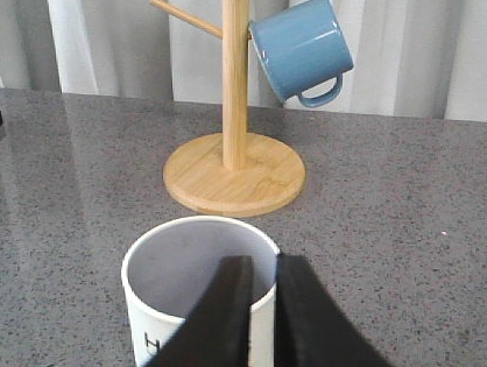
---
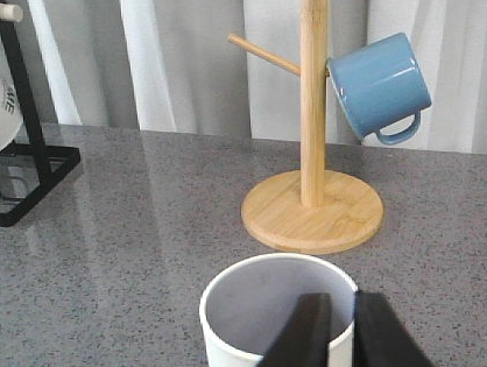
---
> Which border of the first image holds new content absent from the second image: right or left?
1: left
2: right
2
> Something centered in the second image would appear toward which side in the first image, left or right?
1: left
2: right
1
